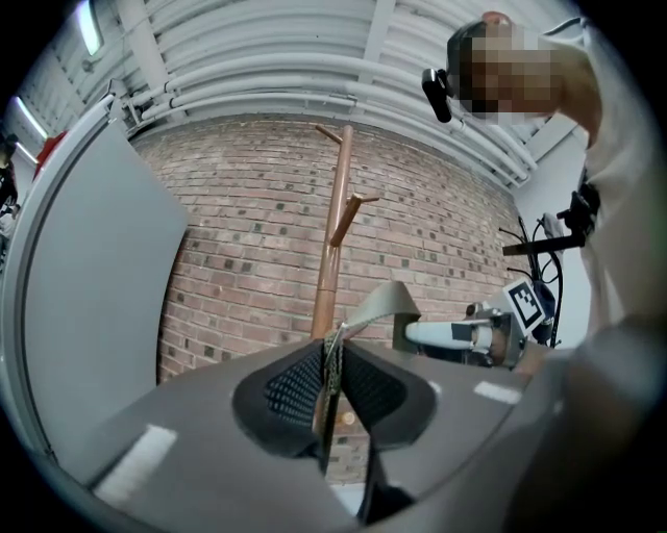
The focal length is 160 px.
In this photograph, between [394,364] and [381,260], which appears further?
[381,260]

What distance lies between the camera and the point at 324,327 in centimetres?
22.9

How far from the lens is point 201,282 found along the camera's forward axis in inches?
20.78

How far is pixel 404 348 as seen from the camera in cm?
15.6

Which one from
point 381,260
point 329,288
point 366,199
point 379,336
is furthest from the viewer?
point 381,260

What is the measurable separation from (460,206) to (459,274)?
496mm

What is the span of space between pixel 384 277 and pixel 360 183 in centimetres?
49.3

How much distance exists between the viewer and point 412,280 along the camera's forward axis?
63.8 cm

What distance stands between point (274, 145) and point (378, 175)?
64.4 centimetres

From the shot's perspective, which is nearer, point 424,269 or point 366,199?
point 366,199

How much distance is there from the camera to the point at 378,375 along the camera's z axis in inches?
2.63

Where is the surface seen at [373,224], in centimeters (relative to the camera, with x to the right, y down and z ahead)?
(18.5, -18.6, 68.8)

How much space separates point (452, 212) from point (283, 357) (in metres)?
1.113

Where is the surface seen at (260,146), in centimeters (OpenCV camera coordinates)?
(-43.9, -71.9, 76.1)

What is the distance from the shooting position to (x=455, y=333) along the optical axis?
131mm

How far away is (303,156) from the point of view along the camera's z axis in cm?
76.5

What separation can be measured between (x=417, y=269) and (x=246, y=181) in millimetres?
927

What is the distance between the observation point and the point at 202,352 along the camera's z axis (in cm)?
45.7

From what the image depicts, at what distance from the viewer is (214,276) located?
54.2 centimetres

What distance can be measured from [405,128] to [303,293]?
1524 millimetres

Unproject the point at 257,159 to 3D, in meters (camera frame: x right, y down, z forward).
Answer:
(-0.416, -0.587, 0.726)

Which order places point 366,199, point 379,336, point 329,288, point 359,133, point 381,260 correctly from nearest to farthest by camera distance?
point 329,288 < point 366,199 < point 379,336 < point 381,260 < point 359,133

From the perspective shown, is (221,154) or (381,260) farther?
(221,154)
